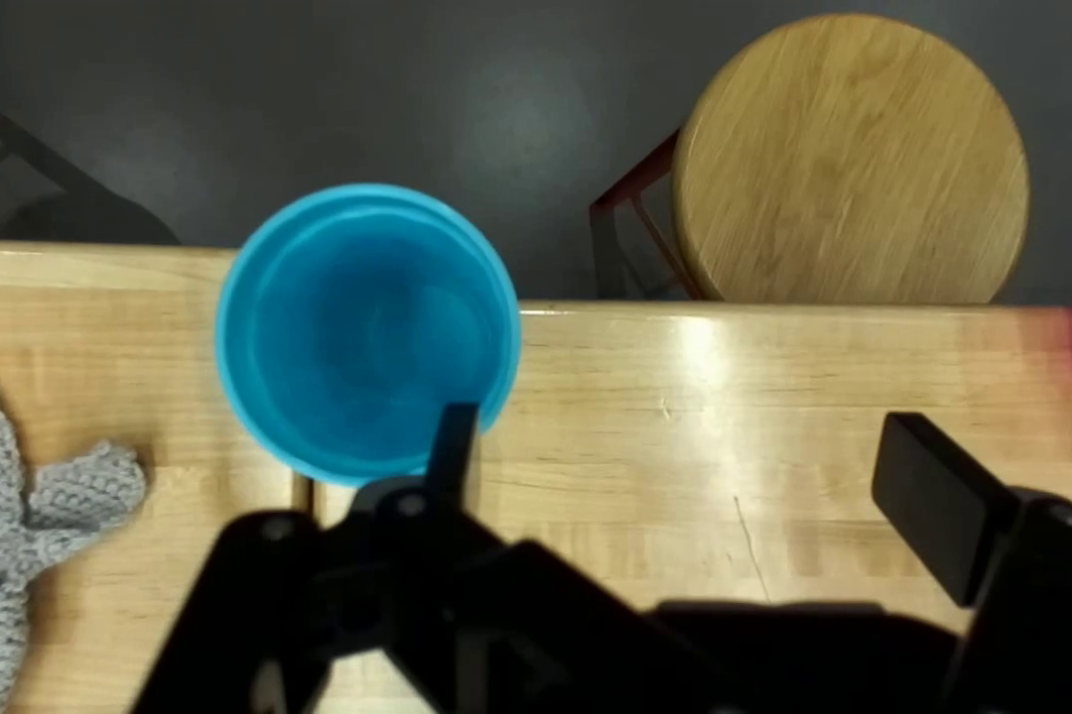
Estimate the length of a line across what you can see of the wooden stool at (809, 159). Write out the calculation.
Actual span ≈ 39.9 cm
Edges: (647, 159), (1024, 159)
Apparent span = 1024 − 647 = 377 px
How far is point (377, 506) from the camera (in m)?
0.112
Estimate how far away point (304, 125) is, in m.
1.338
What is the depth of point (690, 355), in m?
0.336
